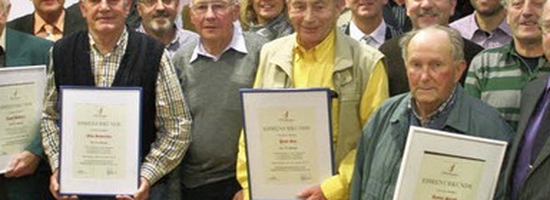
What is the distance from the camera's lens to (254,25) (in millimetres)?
3787

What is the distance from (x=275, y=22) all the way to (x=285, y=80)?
748 millimetres

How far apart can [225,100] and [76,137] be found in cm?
54

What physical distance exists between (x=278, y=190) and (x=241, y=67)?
20.4 inches

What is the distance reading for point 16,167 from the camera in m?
3.19

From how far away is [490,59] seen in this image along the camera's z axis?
2.77 meters

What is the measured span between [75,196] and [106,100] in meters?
0.36

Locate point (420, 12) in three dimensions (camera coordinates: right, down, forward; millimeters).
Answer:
(556, -337, 3236)

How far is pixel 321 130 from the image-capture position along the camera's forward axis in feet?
9.19

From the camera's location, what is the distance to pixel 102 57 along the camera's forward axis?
3030mm

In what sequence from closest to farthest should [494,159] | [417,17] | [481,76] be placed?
[494,159]
[481,76]
[417,17]

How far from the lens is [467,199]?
232cm

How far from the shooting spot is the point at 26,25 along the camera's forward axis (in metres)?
4.14

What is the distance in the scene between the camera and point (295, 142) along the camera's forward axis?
2830 mm

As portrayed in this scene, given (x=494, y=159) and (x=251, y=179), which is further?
(x=251, y=179)

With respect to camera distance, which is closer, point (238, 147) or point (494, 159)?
point (494, 159)

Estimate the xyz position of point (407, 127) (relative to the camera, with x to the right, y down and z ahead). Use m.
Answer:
(0.38, 0.08, 2.45)

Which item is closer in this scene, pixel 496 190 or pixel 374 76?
pixel 496 190

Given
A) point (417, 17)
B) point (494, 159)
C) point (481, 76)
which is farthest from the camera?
point (417, 17)

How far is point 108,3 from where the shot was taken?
3.01 meters

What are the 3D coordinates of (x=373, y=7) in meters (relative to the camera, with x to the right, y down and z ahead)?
(0.40, -0.38, 3.47)

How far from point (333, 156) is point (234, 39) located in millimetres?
657

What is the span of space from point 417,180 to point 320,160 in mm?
553
